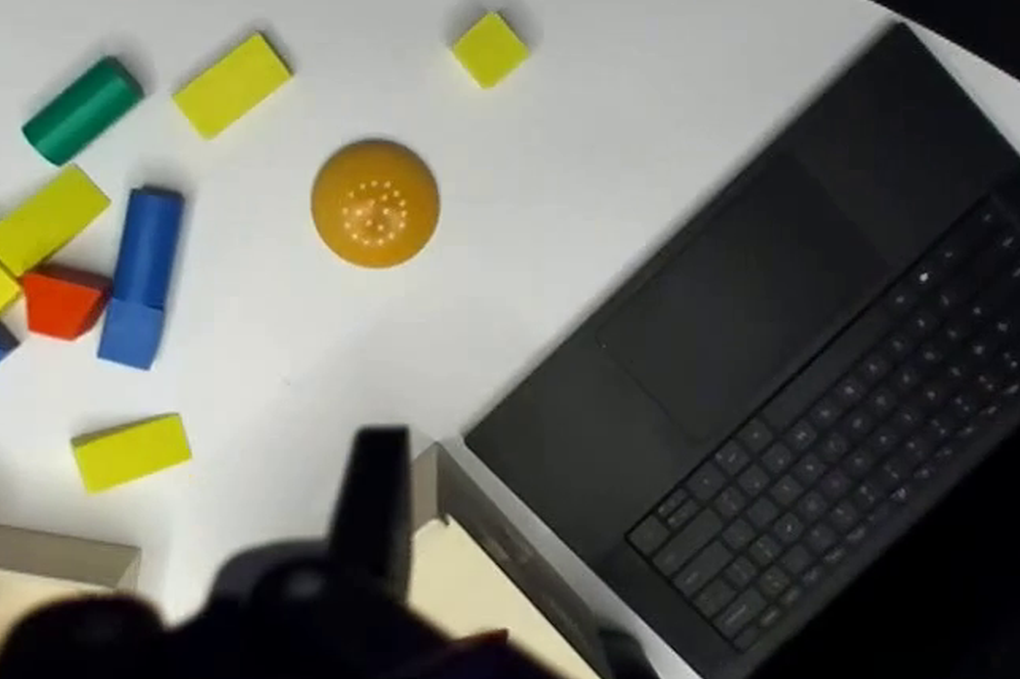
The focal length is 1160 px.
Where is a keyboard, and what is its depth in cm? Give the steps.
Location: (884, 424)
Edge pixels: (806, 367), (933, 502)
Apparent size = sqrt((933 - 806)**2 + (502 - 367)**2) = 185 px
Actual size ~ 11.3 cm
Distance from the camera = focal length * actual size / apparent size = 1160 * 11.3 / 185 = 70.9 cm
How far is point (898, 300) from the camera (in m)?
0.670
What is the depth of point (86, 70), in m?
0.640
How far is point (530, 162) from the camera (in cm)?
66.0
